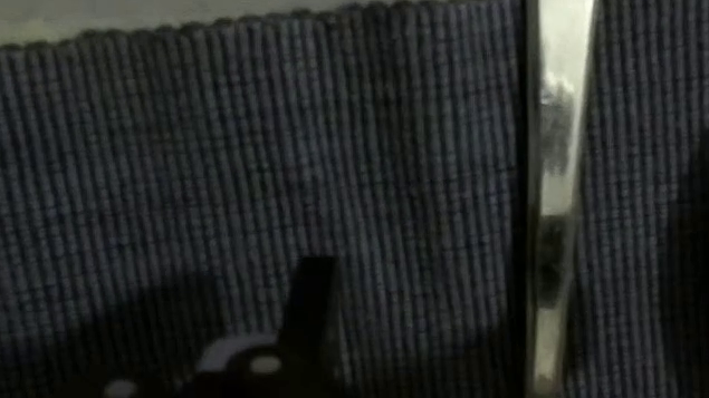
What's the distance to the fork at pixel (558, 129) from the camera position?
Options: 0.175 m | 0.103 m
0.175 m
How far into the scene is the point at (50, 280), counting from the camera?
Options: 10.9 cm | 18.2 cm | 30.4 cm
18.2 cm
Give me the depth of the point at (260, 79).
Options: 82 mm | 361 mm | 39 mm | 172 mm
172 mm
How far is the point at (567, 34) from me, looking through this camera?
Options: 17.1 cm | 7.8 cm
17.1 cm
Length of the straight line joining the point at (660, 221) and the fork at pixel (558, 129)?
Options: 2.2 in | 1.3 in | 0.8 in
1.3 in
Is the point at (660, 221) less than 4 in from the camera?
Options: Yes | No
No
